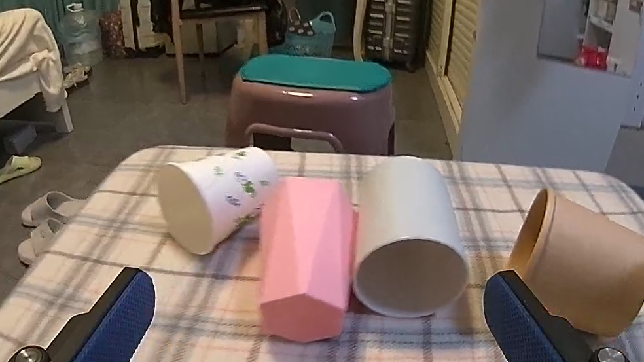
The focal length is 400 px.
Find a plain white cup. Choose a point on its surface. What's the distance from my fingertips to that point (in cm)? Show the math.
Where the fingertips would meet: pixel (316, 263), depth ≈ 13.1 cm
Plain white cup: pixel (407, 234), depth ≈ 21.8 cm
Forward = object depth − fingertip depth = 21.8 − 13.1 = 8.7 cm
Right of the fingertips ≈ 5.0 cm
Down from the fingertips ≈ 0.7 cm
Total distance = √(forward² + right² + down²) = √(8.7² + 5.0² + 0.7²) = 10.1 cm
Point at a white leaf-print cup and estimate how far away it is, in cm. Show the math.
Location: (214, 198)
Edge pixels: (211, 154), (228, 236)
Span in pixels = √((228 − 211)² + (236 − 154)²) = 84 px
Actual span ≈ 6.2 cm
Distance from the camera = focal length × actual span ÷ span in pixels = 400 × 6.2 ÷ 84 = 29.5 cm
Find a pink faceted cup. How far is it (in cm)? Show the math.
Location: (311, 255)
Edge pixels: (260, 257), (351, 262)
Span in pixels = √((351 − 260)² + (262 − 257)²) = 91 px
Actual span ≈ 5.5 cm
Distance from the camera = focal length × actual span ÷ span in pixels = 400 × 5.5 ÷ 91 = 24.2 cm
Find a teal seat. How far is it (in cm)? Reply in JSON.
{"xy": [315, 74], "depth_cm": 80.0}
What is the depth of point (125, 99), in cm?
193.2
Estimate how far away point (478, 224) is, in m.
0.33
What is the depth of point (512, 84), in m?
1.15
